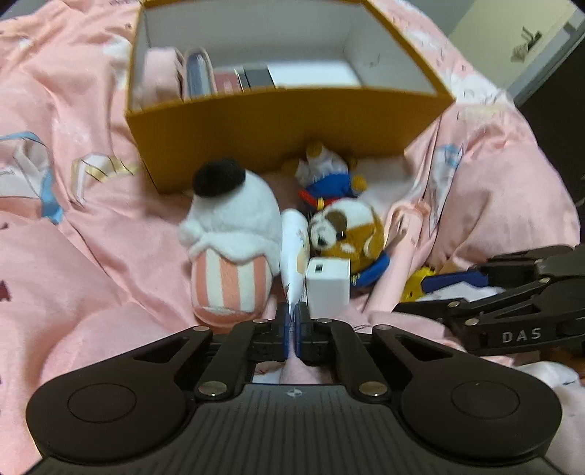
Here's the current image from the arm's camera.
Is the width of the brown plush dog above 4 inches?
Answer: nope
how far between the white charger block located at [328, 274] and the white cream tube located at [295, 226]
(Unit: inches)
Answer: 2.0 inches
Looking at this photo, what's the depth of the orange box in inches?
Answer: 7.2 inches
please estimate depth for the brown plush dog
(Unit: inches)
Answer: 8.8 inches
